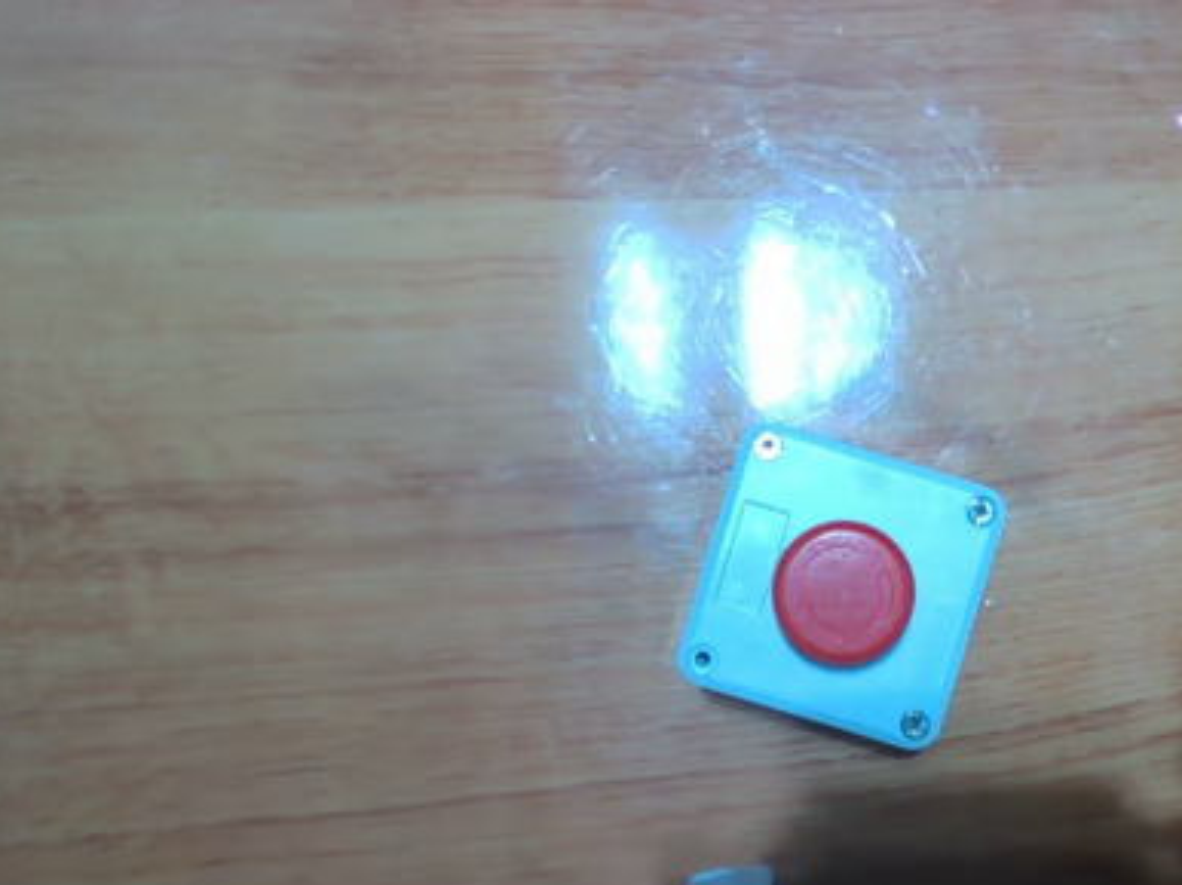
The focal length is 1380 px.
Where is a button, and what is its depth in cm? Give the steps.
Pixel: (846, 592)
Edges: (845, 522), (845, 666)
Span in the image = 666 - 522 = 144 px
True span ≈ 3.6 cm
Distance = focal length * true span / span in the image = 1380 * 3.6 / 144 = 34.5 cm
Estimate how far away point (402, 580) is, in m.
0.429
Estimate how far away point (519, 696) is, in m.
0.430
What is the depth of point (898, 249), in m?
0.426
